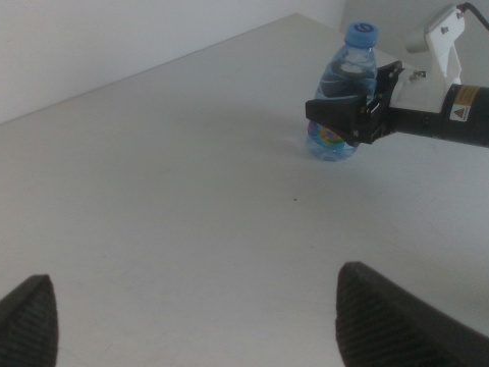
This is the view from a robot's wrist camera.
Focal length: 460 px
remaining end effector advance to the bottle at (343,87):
407 millimeters
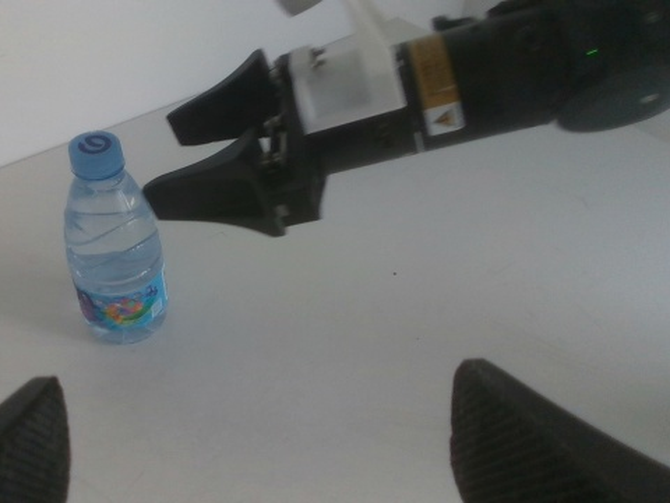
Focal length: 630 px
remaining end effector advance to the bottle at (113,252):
289 millimeters
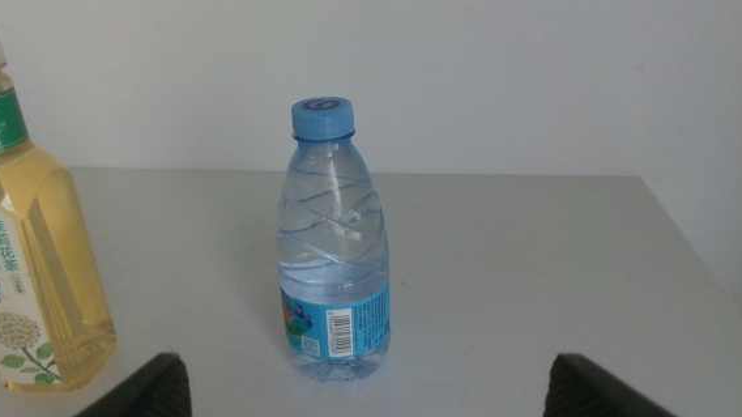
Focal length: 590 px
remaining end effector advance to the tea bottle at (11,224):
179 millimeters
